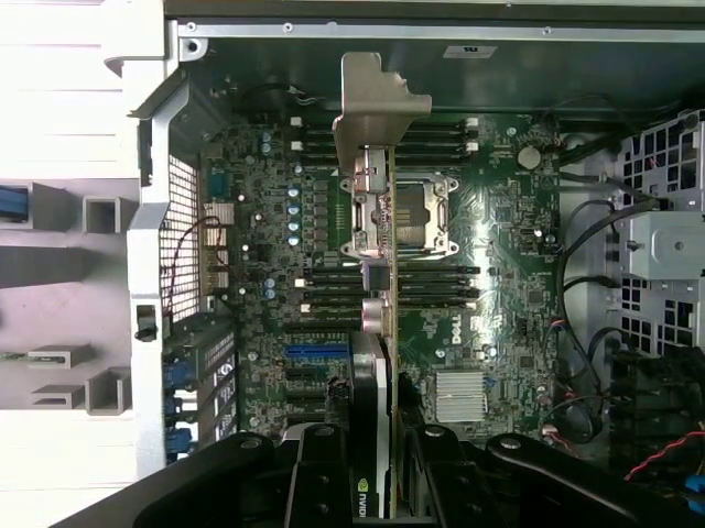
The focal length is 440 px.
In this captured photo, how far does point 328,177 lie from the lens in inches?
14.76

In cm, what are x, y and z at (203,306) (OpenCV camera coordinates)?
(-11.8, 3.0, 34.4)

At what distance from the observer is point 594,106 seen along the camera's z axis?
1.185ft

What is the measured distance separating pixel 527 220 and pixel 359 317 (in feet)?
0.561

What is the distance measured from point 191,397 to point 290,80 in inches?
8.94

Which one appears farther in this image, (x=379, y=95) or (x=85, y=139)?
(x=85, y=139)

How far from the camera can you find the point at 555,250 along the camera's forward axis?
369 millimetres

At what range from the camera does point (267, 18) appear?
22.5 cm

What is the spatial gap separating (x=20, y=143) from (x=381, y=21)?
1.140ft

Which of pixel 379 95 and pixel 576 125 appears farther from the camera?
pixel 576 125

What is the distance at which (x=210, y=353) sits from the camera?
11.73 inches

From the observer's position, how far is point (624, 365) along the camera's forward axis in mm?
330

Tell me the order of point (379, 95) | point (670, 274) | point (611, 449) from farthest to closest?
point (611, 449)
point (670, 274)
point (379, 95)

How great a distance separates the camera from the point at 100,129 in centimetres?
38.3

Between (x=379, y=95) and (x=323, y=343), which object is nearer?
(x=379, y=95)

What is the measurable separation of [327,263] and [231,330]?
0.098 metres

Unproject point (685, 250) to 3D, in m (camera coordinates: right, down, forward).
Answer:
(0.239, -0.014, 0.307)

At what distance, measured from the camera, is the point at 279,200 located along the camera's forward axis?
37.4 cm

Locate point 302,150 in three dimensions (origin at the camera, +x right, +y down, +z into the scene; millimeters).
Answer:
(-41, -100, 365)

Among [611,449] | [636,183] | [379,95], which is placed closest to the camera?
[379,95]

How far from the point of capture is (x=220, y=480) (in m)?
0.088

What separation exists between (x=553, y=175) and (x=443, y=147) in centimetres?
10.3

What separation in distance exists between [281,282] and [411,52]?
20.8 cm
